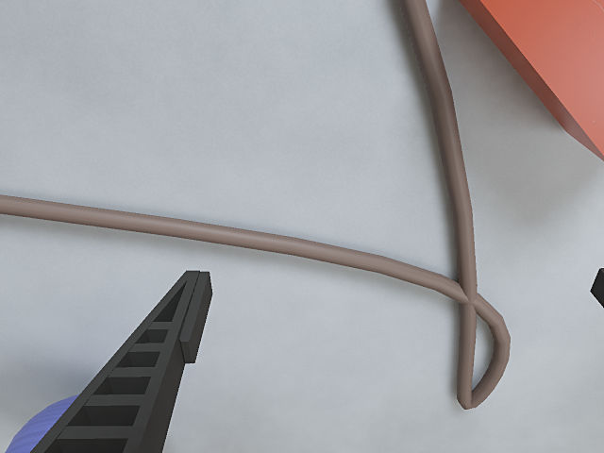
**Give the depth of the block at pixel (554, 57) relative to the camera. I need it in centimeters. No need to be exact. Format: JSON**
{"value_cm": 11}

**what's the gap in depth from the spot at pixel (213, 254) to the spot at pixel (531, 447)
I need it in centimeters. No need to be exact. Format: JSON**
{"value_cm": 7}

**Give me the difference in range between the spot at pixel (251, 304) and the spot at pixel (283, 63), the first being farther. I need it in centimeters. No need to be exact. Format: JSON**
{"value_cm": 5}

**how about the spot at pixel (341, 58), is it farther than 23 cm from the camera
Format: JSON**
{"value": false}

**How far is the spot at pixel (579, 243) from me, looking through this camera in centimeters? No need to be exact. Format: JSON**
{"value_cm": 18}

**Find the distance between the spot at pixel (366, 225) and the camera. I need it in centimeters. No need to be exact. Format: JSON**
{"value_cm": 17}

